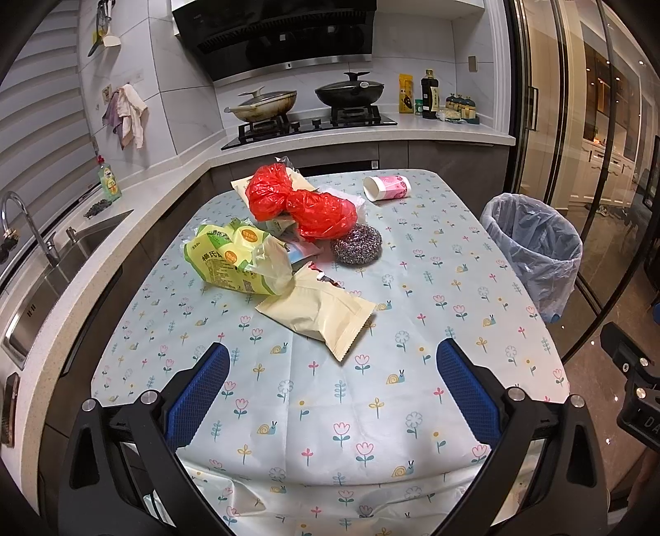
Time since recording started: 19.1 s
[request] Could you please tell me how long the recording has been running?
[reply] 19.1 seconds
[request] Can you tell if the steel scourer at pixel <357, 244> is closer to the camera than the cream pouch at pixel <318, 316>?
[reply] no
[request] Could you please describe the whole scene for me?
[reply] This is a kitchen with a pale, patterned cloth covering a table in the middle, where several bags, a paper cup and a scourer are gathered. Behind it, a counter runs around the room with a sink on the left and two pans on a stove. A bin with a liner stands to the right, and dark gripper parts with blue pads reach in from the bottom.
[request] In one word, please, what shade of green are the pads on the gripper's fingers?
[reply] Blue
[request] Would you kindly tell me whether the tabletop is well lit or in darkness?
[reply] The tabletop is well lit, and the items on it are easy to see.
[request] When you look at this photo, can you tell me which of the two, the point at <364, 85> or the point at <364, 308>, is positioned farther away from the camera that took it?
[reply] the point at <364, 85>
